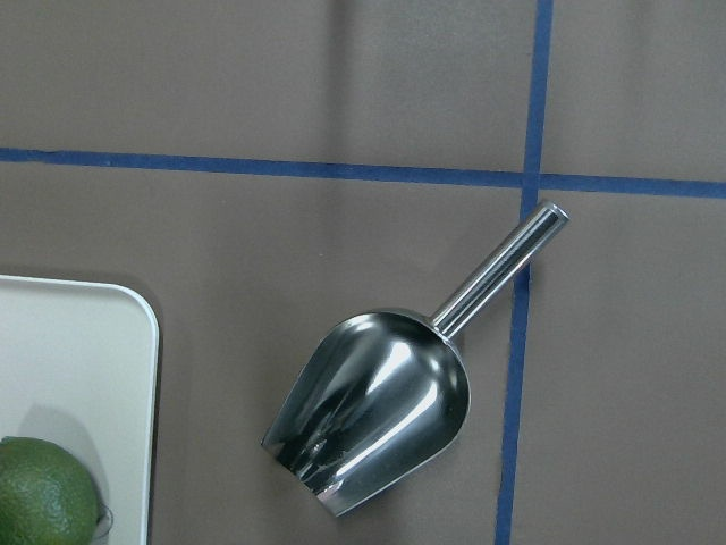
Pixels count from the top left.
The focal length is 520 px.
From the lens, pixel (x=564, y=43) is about 33.4 centimetres away.
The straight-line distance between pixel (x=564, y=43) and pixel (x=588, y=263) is 14.1 centimetres.
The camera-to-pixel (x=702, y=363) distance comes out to 32.9 centimetres.
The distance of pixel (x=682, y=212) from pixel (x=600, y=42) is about 11.9 centimetres.
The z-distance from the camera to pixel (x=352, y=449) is 33.0 centimetres.
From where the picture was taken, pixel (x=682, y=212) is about 32.9 centimetres away.
